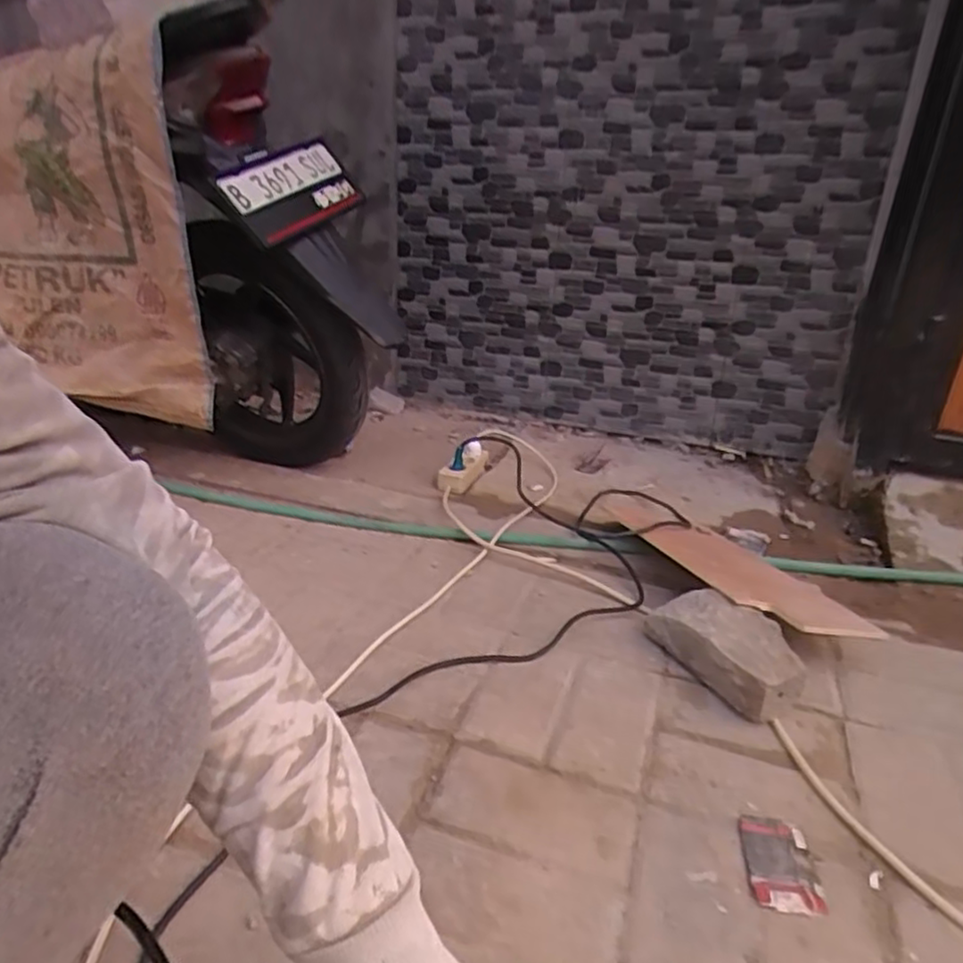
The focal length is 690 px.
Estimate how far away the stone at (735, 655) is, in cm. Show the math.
Edge pixels: (667, 601), (793, 707)
Physical size ≈ 21.2 cm
Size in pixels = √((793 - 667)² + (707 - 601)²) = 165 px
Depth = focal length · physical size / size in pixels = 690 · 21.2 / 165 = 88.7 cm
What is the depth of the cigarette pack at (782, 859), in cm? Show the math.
Edge pixels: (771, 818), (791, 914)
Physical size ≈ 9.4 cm
Size in pixels = √((791 - 771)² + (914 - 818)²) = 98 px
Depth = focal length · physical size / size in pixels = 690 · 9.4 / 98 = 66.2 cm
